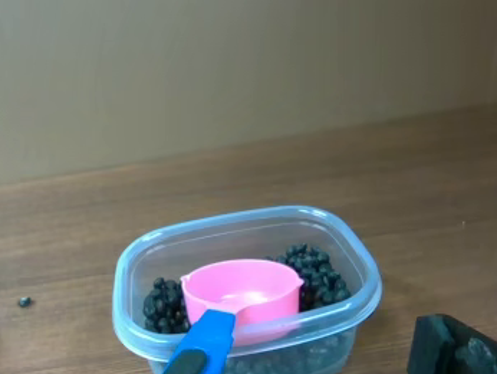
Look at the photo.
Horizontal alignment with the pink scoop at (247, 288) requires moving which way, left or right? My answer: right.
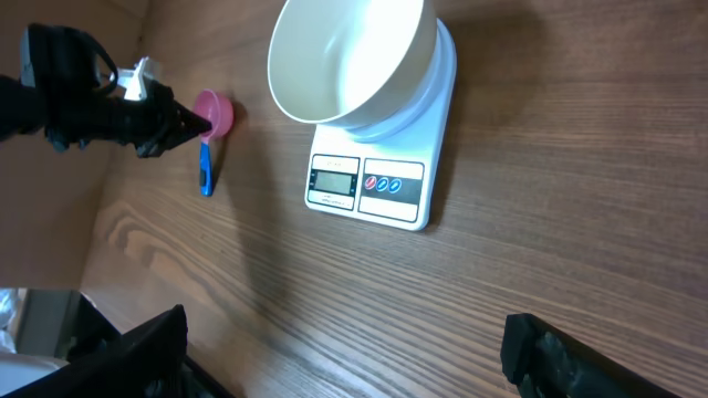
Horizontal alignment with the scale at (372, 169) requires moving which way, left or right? My answer: right.
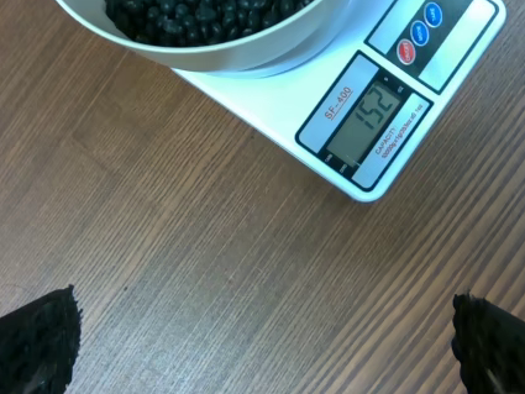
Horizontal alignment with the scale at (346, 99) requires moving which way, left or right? My answer: right.
